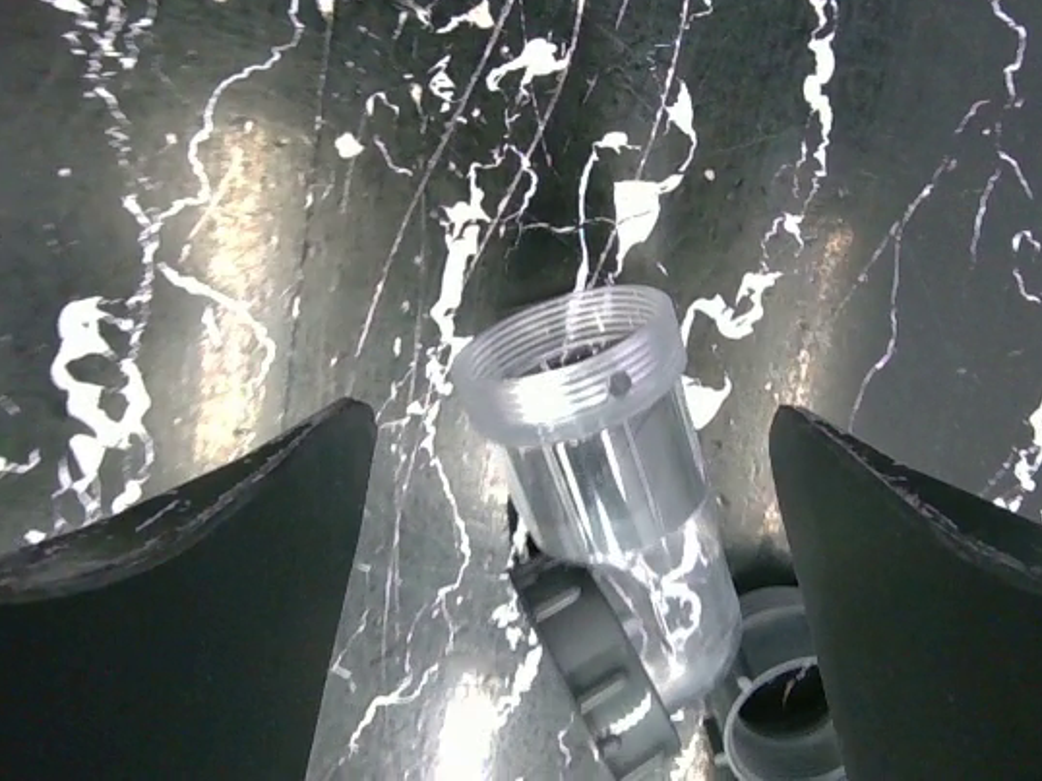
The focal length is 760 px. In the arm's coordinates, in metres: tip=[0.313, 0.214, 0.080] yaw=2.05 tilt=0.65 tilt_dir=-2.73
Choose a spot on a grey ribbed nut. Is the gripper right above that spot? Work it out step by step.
Grey ribbed nut: at (599, 685)
Going straight down, the gripper lands at: (564, 393)
Error right in the picture ≈ 0.008 m
Error up in the picture ≈ -0.074 m
Picture right, in the arm's axes = (cos(yaw), sin(yaw)) = (cos(2.05), sin(2.05)) = (-0.461, 0.887)
Picture up, in the arm's axes = (-sin(yaw), cos(yaw)) = (-0.887, -0.461)
Move = error right × picture right + error up × picture up = 0.008 × (-0.461, 0.887) + (-0.074) × (-0.887, -0.461) = (0.062, 0.041) m
Goal = tip + move = (0.313, 0.214) + (0.062, 0.041) = (0.375, 0.255) m
Length of the move = √(0.062² + 0.041²) = 0.074 m
Lined up (within 0.02 m)? 0.074 ≥ 0.02, so no
